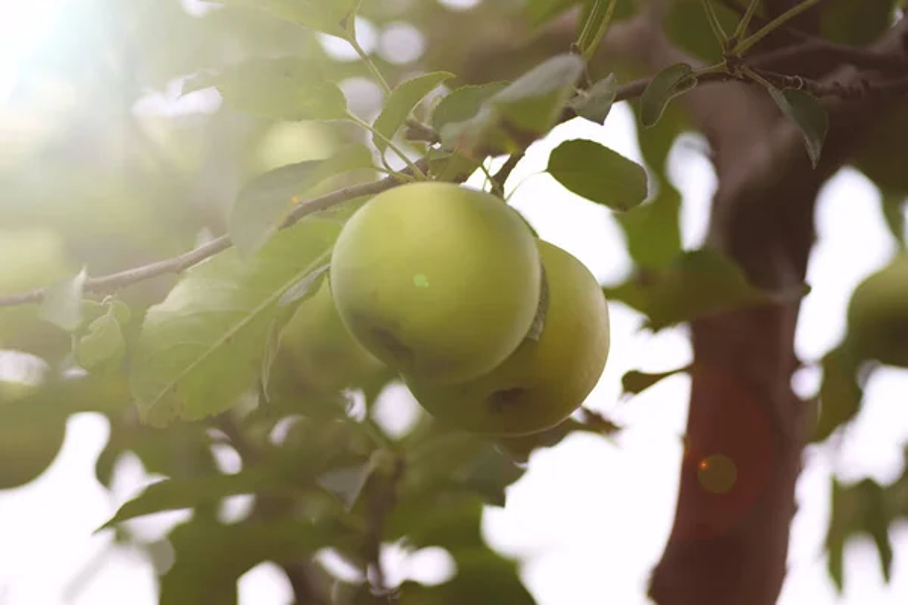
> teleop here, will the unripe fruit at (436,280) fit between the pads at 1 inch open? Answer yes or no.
No.
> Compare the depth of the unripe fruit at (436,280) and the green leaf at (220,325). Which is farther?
The green leaf.
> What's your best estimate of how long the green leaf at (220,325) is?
~3.6 inches.
